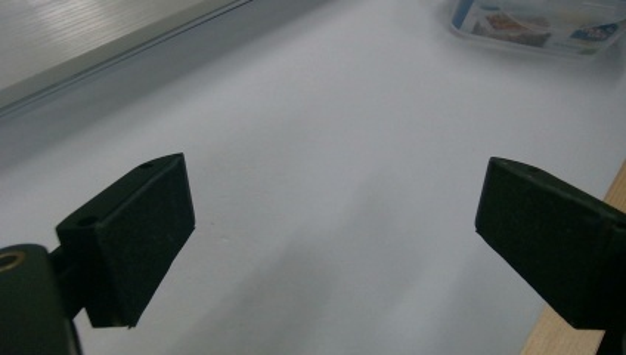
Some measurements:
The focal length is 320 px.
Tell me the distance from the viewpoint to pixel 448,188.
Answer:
0.171 m
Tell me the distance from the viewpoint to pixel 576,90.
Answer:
0.222 m
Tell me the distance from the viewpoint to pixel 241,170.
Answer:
0.169 m
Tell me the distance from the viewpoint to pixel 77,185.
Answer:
0.158 m
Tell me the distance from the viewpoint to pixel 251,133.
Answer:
0.183 m
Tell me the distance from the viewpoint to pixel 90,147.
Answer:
0.171 m
